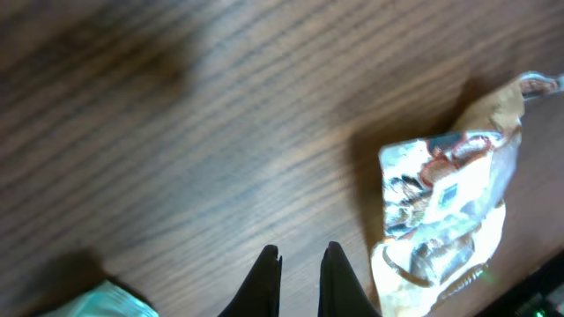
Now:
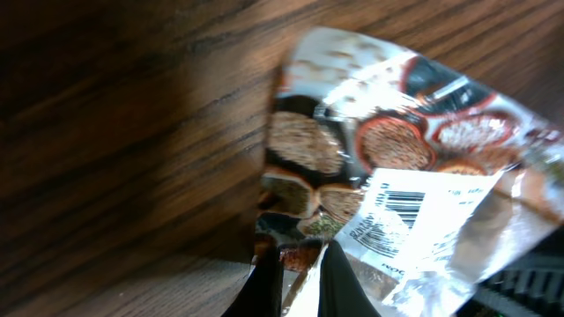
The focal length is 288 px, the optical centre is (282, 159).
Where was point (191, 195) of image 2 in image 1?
[351, 166]
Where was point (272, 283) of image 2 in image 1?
on the gripper
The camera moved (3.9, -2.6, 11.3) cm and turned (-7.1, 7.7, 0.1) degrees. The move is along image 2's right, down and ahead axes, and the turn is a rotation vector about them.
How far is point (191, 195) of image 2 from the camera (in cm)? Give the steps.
In image 1: (351, 166)
Lens distortion: small
With the camera's turn undone = (351, 166) rotated by (7.1, -7.7, -0.1) degrees = (311, 130)
Disparity in x = 311 − 191 = 120 px
Pixels from centre = 311 − 282 = 29 px
Depth = (focal length × move right − pixels from centre × move ahead) ÷ disparity = (288 × 3.9 − 29 × 11.3) ÷ 120 = (1123.2 − 327.7) ÷ 120 = 795.5 ÷ 120 = 6.6 cm
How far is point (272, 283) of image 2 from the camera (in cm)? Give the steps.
In image 1: it moves with the camera, so can't triangulate
Depth by eye ≈ 6.5 cm
